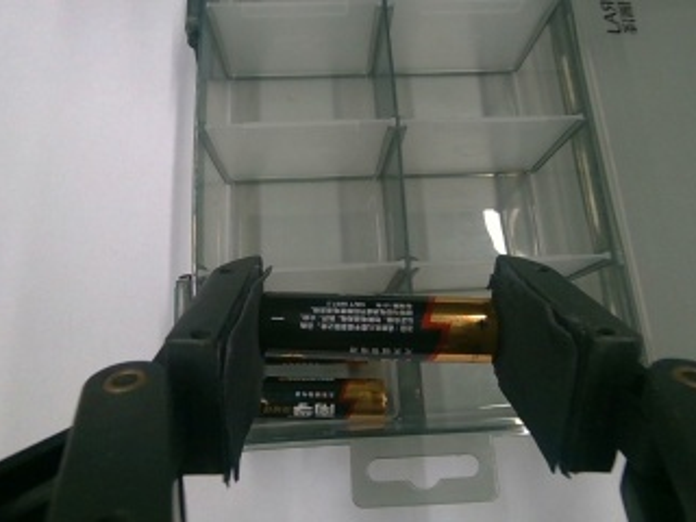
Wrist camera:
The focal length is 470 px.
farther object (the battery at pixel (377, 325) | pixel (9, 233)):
pixel (9, 233)
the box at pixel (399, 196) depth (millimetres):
157
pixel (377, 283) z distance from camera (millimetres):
158
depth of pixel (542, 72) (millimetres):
210
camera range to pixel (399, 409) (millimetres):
170
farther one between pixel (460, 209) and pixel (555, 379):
pixel (460, 209)
